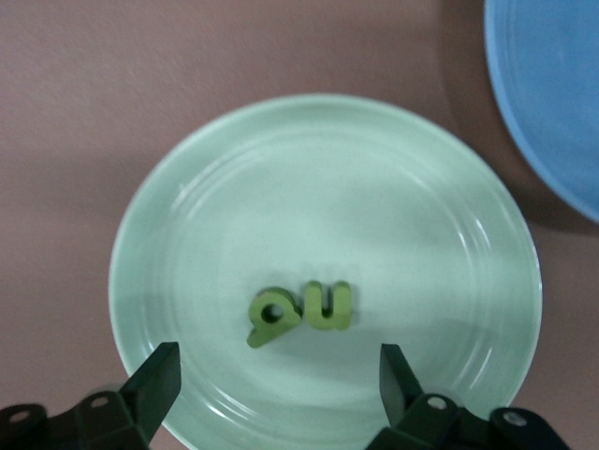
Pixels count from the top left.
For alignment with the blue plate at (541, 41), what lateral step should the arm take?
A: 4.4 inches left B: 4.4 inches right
B

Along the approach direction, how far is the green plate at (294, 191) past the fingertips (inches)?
0.8 inches

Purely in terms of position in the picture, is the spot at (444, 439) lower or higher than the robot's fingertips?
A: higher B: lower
B

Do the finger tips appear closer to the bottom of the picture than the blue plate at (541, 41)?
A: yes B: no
A

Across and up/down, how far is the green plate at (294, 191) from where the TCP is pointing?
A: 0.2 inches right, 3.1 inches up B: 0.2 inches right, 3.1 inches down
A

